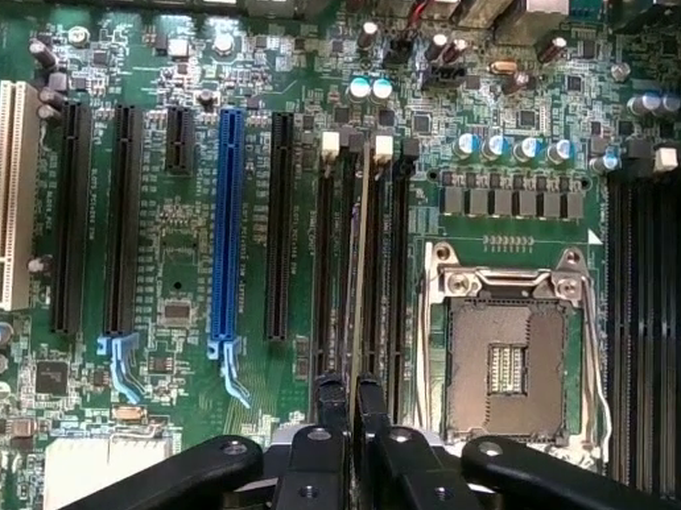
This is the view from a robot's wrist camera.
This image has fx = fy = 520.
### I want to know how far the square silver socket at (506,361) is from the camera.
8.6 in

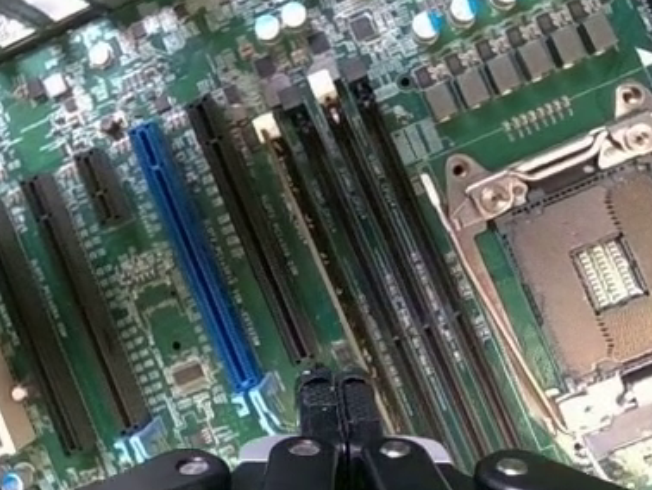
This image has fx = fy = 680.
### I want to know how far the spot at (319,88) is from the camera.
7.8 in

